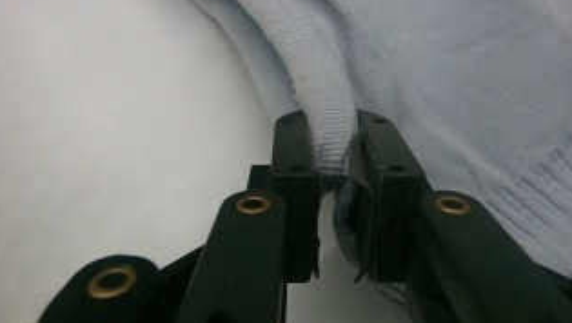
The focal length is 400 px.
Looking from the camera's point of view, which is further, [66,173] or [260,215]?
[66,173]

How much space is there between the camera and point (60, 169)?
0.162 m

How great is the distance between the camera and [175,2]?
206 mm

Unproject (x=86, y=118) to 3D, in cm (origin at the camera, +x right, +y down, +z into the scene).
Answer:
(-8.6, -1.9, 17.4)

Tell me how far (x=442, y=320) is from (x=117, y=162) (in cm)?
13.5

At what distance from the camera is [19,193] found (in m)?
0.159

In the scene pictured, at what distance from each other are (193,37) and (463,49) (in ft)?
0.400

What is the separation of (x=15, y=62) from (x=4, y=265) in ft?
0.353

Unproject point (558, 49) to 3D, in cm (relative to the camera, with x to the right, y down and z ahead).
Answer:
(10.9, -4.5, 15.1)

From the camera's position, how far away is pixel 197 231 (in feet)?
0.460

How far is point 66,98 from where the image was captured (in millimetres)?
182

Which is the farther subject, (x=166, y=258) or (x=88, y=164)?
(x=88, y=164)

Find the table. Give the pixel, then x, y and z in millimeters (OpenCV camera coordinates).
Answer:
(73, 124), at (-92, -16, 174)

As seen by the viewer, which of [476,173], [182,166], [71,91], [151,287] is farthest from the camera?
[71,91]

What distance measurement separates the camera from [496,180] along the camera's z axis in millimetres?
119

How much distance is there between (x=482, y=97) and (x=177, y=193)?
11.7 centimetres

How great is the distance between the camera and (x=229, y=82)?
0.567 ft

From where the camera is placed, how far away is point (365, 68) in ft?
0.466
